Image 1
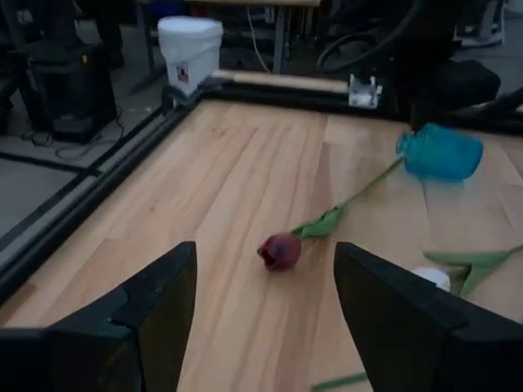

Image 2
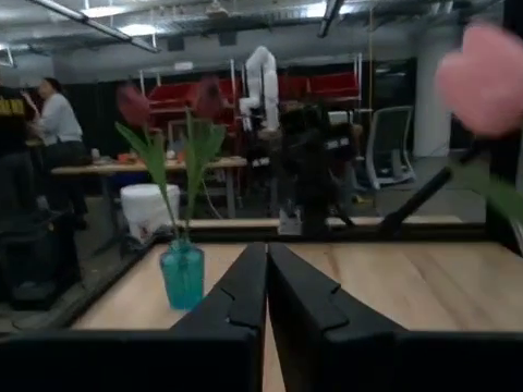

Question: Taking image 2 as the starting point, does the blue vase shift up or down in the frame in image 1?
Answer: up

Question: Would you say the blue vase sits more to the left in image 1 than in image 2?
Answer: no

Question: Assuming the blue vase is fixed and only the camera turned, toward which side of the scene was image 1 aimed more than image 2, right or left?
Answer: left

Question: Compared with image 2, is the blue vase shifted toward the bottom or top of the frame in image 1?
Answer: top

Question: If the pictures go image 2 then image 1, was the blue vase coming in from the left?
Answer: yes

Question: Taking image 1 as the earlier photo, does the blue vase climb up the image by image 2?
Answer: no

